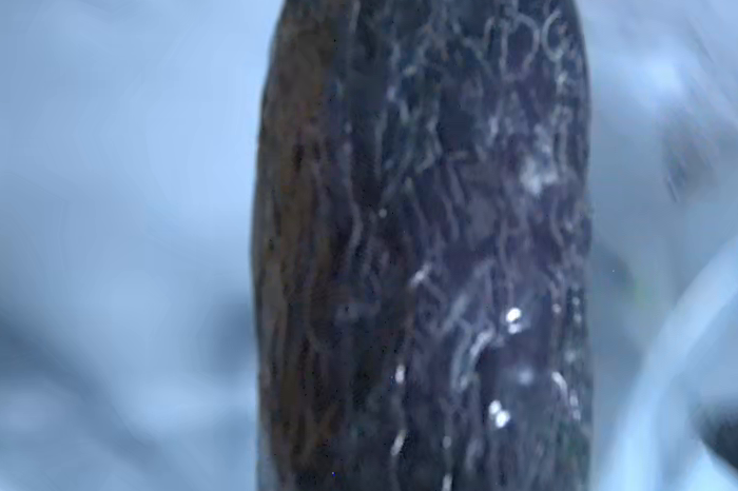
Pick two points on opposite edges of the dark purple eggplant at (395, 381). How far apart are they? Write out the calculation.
Real span ≈ 3.7 cm
Opposite edges: (258, 381), (589, 381)
Apparent span = 589 − 258 = 331 px
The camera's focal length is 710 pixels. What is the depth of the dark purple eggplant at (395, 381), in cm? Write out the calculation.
Depth = focal length × real span ÷ apparent span = 710 × 3.7 ÷ 331 = 7.9 cm
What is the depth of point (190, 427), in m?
0.267
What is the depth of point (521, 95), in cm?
7.9
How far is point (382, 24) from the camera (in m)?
0.076
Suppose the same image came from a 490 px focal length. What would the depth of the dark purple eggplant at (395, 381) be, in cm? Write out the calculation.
Depth = focal length × real span ÷ apparent span = 490 × 3.7 ÷ 331 = 5.5 cm
